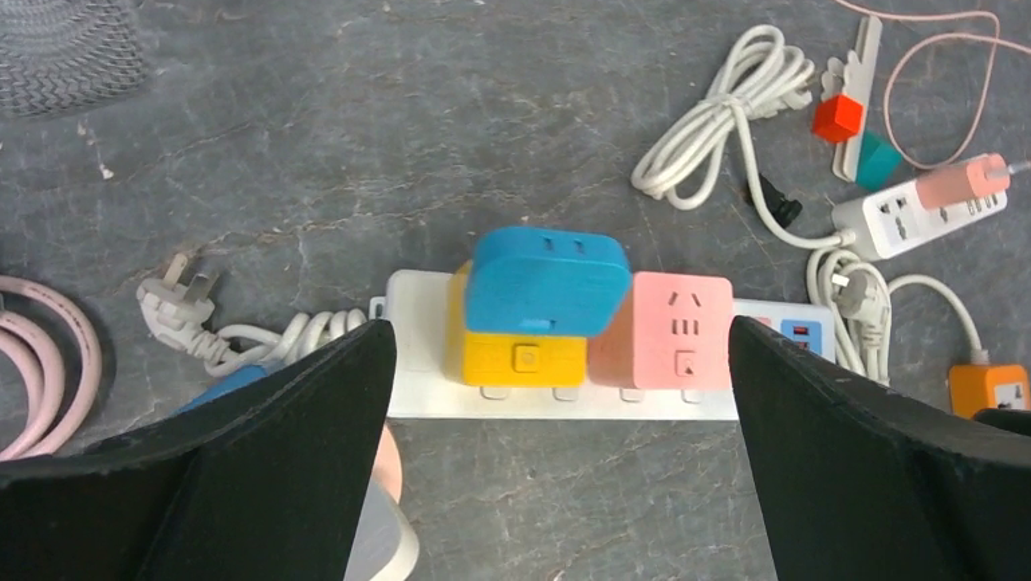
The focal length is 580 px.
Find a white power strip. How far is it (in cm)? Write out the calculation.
Location: (894, 226)
Edge pixels: (910, 181), (931, 241)
Size in the image = sqrt((931 - 910)^2 + (241 - 181)^2) = 64 px
Real size: about 4.9 cm
Distance from the camera = focal length * real size / size in the image = 580 * 4.9 / 64 = 44.4 cm
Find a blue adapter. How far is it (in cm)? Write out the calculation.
Location: (551, 278)
Edge pixels: (469, 278), (628, 286)
Size in the image = sqrt((628 - 469)^2 + (286 - 278)^2) = 159 px
Real size: about 6.6 cm
Distance from the camera = focal length * real size / size in the image = 580 * 6.6 / 159 = 24.1 cm
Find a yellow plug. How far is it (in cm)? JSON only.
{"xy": [986, 387], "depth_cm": 44.7}
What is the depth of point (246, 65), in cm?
32.6
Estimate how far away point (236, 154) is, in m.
0.320
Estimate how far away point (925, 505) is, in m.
0.069
